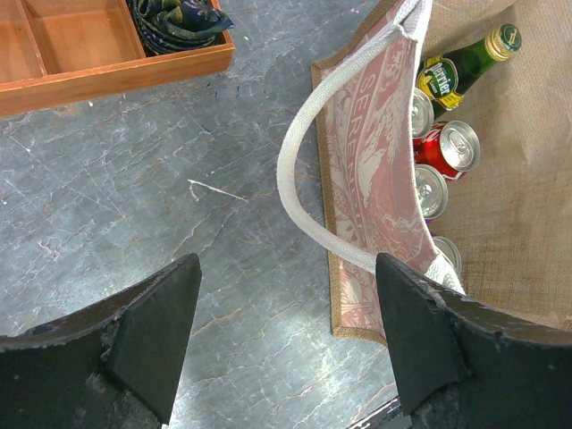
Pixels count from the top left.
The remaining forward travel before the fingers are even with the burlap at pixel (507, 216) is 14.2 cm.
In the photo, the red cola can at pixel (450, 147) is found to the right of the gripper.
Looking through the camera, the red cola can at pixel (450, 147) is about 35.1 cm away.
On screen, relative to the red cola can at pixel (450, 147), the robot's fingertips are lower.
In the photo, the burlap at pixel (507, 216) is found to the right of the gripper.
